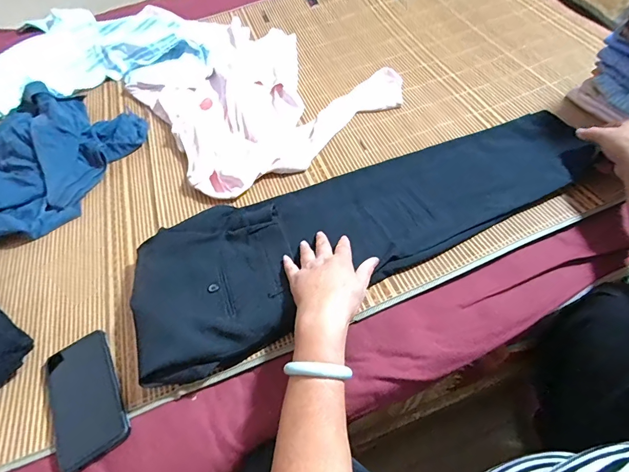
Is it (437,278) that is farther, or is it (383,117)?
(383,117)

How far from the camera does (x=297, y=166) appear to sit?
667 millimetres

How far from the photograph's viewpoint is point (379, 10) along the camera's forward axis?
39.00 inches

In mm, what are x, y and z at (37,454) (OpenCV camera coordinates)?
(-319, 254, 454)

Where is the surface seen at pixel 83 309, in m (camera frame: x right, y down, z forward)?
(-0.333, 0.106, 0.563)

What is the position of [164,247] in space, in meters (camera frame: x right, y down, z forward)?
(-0.218, 0.017, 0.559)

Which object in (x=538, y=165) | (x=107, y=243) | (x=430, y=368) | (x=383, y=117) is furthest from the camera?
(x=383, y=117)

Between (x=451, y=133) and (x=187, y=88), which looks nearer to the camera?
(x=451, y=133)

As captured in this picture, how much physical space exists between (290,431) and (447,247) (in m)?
0.320

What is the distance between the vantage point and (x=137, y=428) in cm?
45.3

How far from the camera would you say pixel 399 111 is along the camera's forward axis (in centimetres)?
73.2

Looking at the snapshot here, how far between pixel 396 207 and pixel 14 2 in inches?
61.57

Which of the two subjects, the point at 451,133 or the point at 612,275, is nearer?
the point at 612,275

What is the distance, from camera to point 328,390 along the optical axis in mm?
378

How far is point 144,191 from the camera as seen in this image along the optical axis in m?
0.689

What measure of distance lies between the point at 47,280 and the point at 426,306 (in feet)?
1.887

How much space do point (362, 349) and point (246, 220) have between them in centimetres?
26.9

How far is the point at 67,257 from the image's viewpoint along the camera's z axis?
627mm

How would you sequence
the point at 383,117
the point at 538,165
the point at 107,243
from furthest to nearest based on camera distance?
the point at 383,117
the point at 107,243
the point at 538,165

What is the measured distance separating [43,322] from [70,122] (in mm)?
405

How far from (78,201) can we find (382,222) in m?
0.544

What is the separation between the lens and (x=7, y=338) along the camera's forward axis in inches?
20.00

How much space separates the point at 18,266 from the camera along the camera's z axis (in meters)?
0.627
